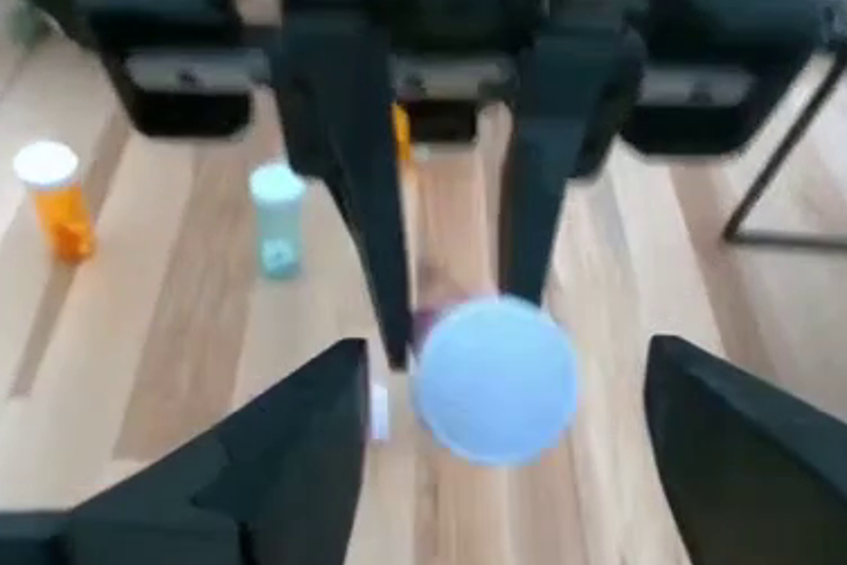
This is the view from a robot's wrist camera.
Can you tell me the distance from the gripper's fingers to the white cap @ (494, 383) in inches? 0.2 inches
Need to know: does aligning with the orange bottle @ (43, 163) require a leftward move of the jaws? yes
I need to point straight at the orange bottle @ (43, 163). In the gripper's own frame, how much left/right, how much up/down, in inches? left 7.8 inches; down 1.1 inches
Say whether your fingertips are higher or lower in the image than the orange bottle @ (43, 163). lower
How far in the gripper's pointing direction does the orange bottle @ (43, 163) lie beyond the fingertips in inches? 9.3 inches
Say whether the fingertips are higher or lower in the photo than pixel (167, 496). higher
